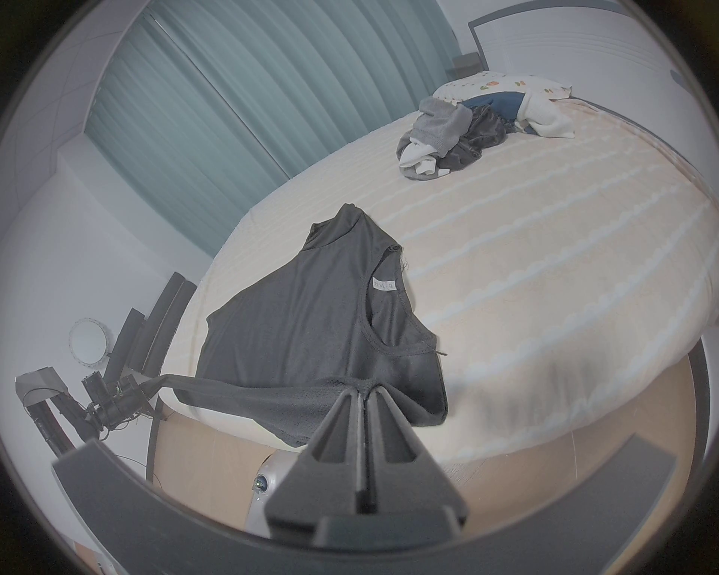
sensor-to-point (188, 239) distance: 195 cm
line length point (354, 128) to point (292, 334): 162 cm
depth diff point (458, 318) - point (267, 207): -85 cm
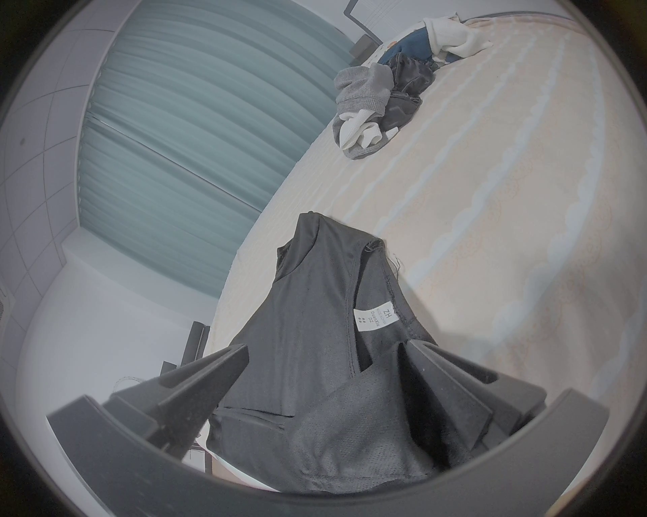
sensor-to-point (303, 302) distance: 25 cm
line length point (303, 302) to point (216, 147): 166 cm
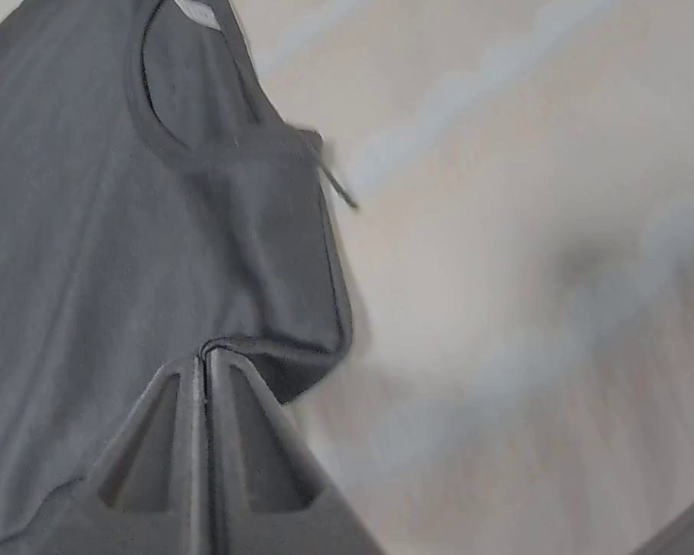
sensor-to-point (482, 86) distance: 13 cm
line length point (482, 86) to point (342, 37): 6 cm
